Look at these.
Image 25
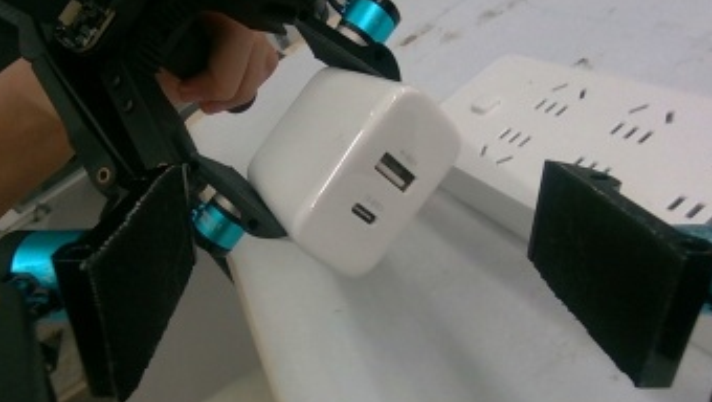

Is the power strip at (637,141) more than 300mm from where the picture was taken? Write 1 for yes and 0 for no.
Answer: 0
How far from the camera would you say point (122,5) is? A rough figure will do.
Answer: around 145mm
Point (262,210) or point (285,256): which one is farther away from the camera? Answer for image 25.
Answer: point (285,256)
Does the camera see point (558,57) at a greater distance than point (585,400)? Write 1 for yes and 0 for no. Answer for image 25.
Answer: 1
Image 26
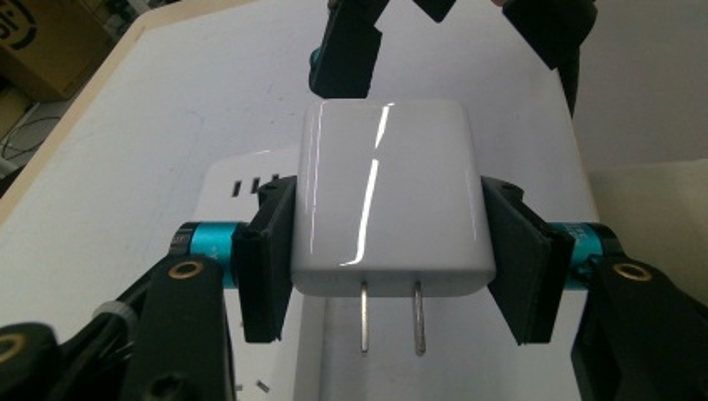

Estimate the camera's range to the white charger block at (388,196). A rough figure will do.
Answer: around 81mm
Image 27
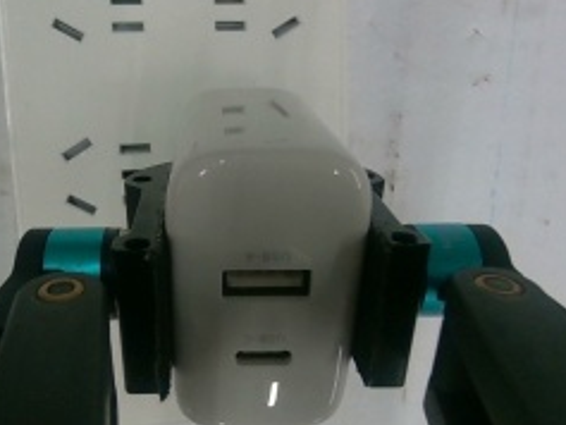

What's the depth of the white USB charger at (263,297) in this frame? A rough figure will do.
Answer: around 89mm
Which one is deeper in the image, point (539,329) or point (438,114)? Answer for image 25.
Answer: point (539,329)
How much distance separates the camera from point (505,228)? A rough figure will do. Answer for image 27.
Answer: around 195mm
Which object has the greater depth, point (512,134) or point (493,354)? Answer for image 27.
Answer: point (512,134)
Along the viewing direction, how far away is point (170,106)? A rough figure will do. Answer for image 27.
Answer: around 128mm
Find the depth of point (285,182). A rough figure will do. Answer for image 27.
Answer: around 83mm
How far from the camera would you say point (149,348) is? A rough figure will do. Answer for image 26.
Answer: around 45mm
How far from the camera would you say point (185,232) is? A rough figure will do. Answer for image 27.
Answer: around 84mm
